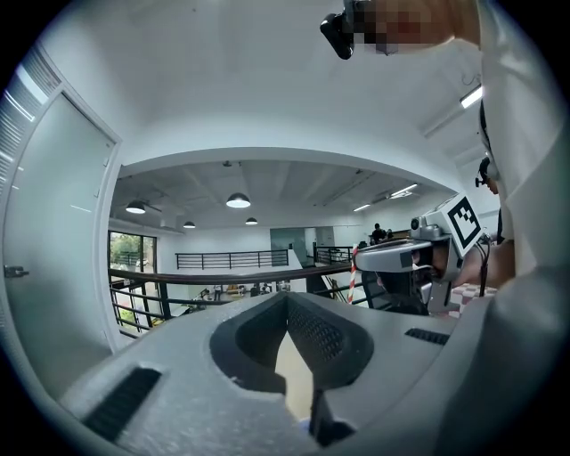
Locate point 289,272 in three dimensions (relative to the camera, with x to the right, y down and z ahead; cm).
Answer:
(4.3, 39.5, 112.5)

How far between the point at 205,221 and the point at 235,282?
653.2 centimetres

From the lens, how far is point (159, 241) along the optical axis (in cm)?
505.0

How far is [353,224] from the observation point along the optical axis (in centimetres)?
782.7

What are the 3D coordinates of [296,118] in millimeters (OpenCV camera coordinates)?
(129, -1254, 1299)

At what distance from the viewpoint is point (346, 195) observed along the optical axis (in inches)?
238.80

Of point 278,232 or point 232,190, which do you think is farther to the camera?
point 278,232

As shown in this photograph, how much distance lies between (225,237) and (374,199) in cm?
786.4

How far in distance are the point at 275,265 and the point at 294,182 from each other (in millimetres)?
4437

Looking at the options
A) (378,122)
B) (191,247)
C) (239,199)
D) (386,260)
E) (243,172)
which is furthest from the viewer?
(191,247)

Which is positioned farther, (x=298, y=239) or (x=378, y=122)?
(x=298, y=239)

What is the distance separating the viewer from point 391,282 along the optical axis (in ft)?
0.54

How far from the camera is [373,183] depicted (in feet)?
16.00

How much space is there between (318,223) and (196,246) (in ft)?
22.26

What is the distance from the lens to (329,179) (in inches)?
189.26

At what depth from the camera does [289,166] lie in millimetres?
3999

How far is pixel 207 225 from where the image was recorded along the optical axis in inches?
249.77

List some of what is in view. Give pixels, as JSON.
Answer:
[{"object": "straw", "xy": [353, 272]}]
